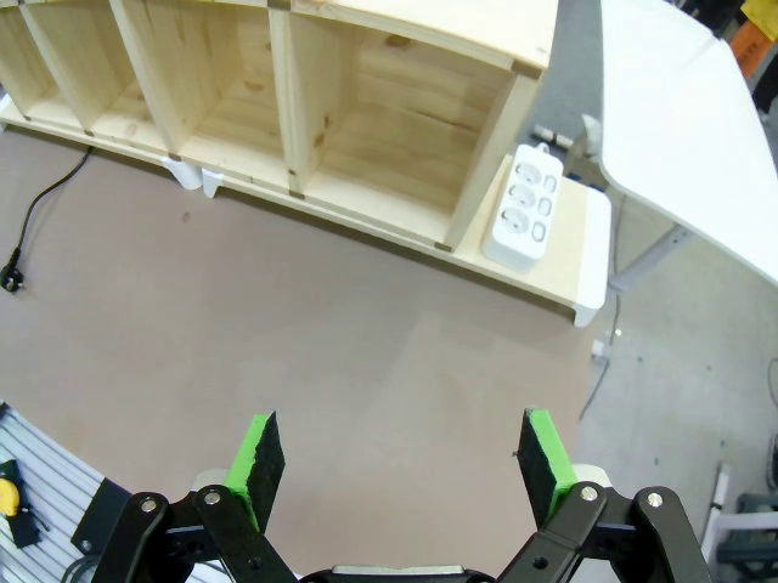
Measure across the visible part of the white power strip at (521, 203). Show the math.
Actual size ≈ 7.0 cm
Endpoints: (502, 196), (554, 215)
Apparent size = sqrt((554 - 502)^2 + (215 - 196)^2) = 55 px
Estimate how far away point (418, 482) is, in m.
0.473
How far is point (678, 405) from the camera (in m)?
1.531
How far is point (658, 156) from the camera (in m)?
0.755
